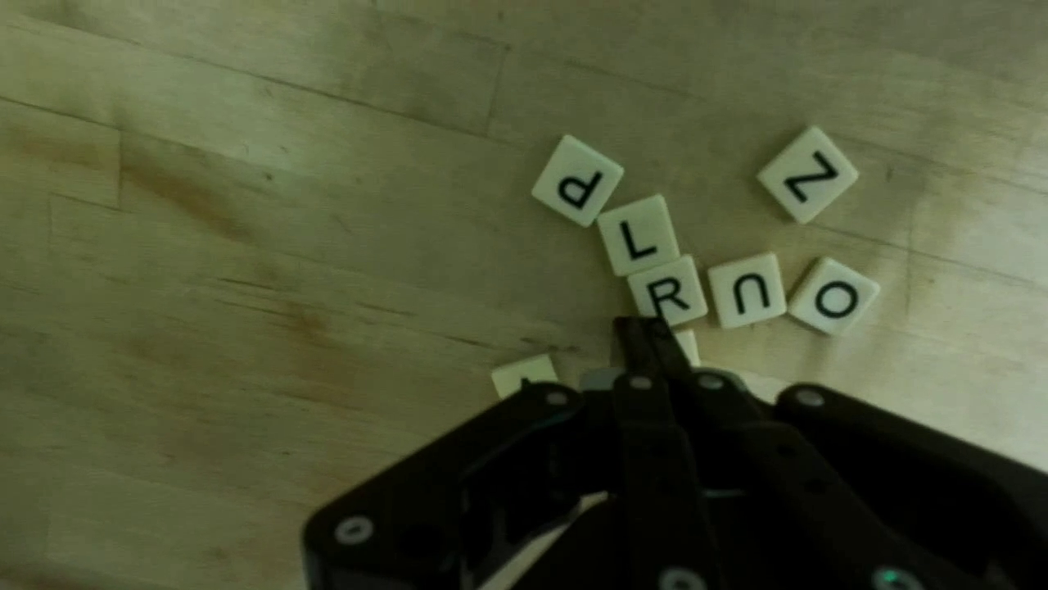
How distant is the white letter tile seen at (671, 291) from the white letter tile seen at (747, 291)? 21 mm.
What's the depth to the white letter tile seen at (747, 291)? 169 mm.
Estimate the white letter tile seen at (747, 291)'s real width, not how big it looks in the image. 19 mm.
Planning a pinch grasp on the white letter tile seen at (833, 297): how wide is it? 20 mm.
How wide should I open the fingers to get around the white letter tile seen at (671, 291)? 19 mm.
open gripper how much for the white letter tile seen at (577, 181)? 19 mm.
